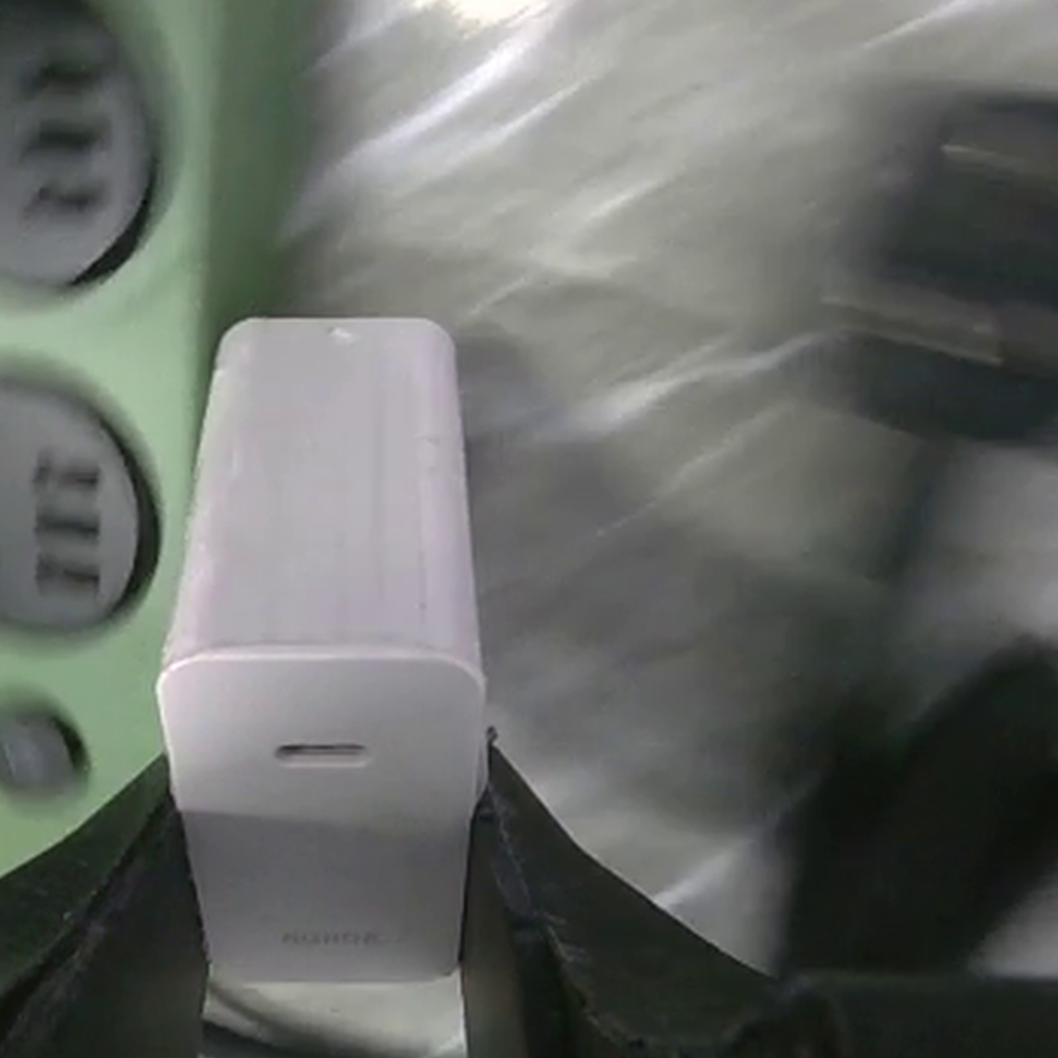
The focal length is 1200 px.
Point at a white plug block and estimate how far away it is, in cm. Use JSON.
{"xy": [325, 713], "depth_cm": 10.7}
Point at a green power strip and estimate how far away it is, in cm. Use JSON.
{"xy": [83, 71], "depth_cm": 12.9}
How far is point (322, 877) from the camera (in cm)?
12.3
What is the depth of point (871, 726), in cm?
16.5
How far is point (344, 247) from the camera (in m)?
0.158
